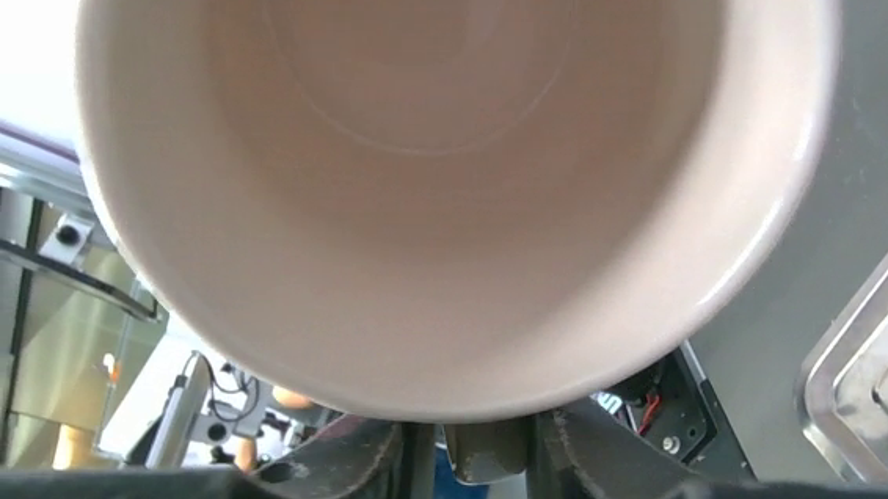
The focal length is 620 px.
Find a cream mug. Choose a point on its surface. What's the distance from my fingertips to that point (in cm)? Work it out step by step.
Where the fingertips would meet: pixel (486, 351), depth ≈ 14.9 cm
Cream mug: pixel (444, 151), depth ≈ 13.7 cm
Forward = object depth − fingertip depth = 13.7 − 14.9 = -1.2 cm
Right of the fingertips ≈ -0.9 cm
Down from the fingertips ≈ -4.6 cm
Total distance = √(forward² + right² + down²) = √((-1.2)² + (-0.9)² + (-4.6)²) = 4.8 cm
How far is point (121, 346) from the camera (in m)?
3.769
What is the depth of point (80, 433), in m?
3.719
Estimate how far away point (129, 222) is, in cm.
8.4
